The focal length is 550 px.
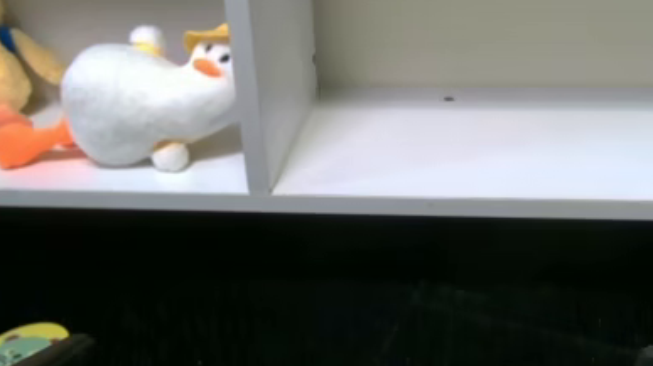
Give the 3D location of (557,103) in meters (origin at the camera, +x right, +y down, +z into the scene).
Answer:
(0.183, -0.062, 0.422)

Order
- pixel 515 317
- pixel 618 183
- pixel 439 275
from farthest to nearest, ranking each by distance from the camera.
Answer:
pixel 439 275, pixel 515 317, pixel 618 183

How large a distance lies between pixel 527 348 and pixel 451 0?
0.899 feet

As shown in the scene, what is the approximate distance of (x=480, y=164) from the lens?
13.28 inches

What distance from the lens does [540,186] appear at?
30.8 centimetres

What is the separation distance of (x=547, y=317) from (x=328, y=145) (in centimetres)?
18.1

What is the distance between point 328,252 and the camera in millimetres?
422

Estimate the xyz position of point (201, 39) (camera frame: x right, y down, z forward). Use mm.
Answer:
(-79, -91, 358)

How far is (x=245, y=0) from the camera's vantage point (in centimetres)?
27.6

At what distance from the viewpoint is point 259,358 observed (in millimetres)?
330

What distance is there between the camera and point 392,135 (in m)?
0.388

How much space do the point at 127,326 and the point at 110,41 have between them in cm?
24.4

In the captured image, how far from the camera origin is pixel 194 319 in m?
0.365

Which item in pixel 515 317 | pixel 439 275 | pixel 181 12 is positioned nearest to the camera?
pixel 515 317

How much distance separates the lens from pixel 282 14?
346 mm

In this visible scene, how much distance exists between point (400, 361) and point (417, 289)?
68 millimetres

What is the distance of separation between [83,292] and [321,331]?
17.7 cm

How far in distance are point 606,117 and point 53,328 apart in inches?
15.83

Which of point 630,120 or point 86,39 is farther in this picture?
point 86,39

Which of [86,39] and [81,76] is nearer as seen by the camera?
[81,76]

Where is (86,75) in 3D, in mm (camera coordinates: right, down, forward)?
(-146, -66, 349)

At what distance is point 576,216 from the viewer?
11.64 inches

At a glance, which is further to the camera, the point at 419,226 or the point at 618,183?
the point at 419,226
